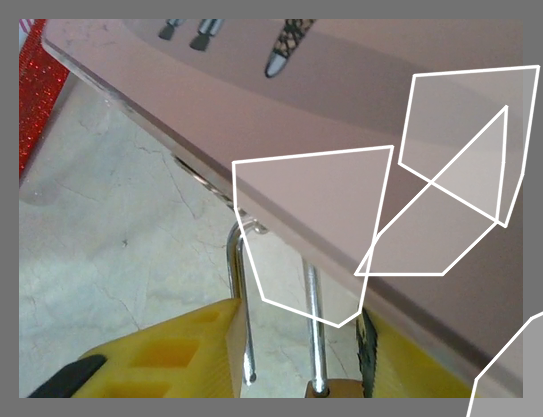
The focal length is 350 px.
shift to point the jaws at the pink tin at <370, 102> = 0.008 m right, 0.062 m up.
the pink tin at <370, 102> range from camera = 0.045 m.
